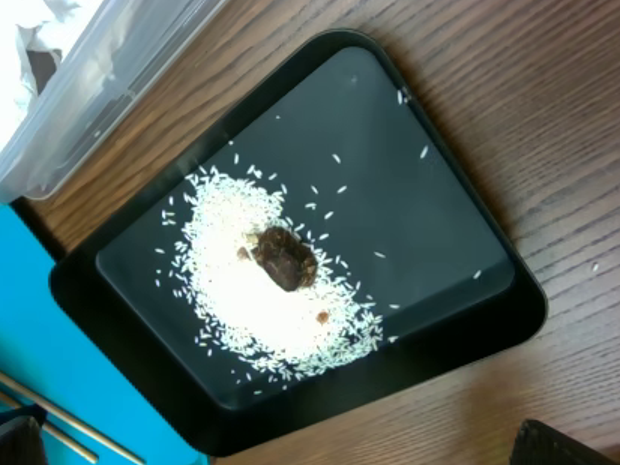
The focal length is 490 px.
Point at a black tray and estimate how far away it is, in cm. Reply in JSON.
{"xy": [334, 105], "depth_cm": 26.4}
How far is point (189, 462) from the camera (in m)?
0.442
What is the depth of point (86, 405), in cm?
45.0
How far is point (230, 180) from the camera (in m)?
0.301
